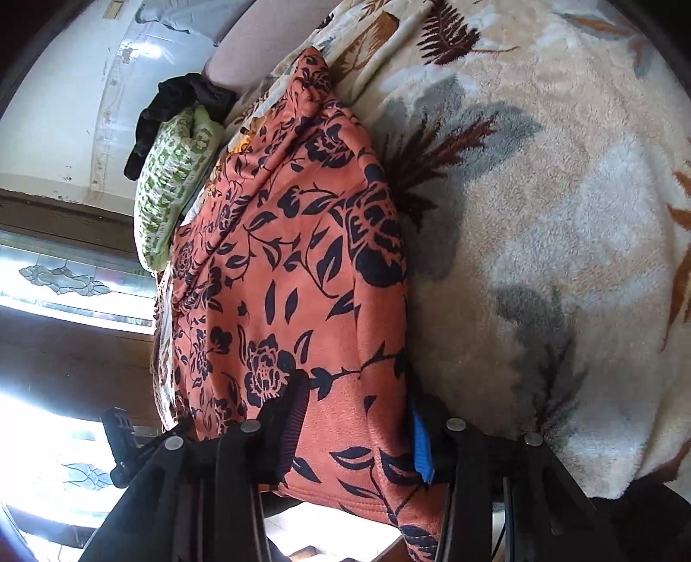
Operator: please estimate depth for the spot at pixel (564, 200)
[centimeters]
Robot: 7.8
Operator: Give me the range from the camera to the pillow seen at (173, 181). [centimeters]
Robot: 50.7
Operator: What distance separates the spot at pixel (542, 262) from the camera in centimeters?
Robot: 8.5
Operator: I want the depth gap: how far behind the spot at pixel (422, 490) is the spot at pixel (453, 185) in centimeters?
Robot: 2.9
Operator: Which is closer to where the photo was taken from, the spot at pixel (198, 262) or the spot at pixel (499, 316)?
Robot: spot at pixel (499, 316)
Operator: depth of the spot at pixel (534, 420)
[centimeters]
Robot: 7.8
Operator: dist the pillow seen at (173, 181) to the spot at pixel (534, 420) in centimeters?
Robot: 76.1
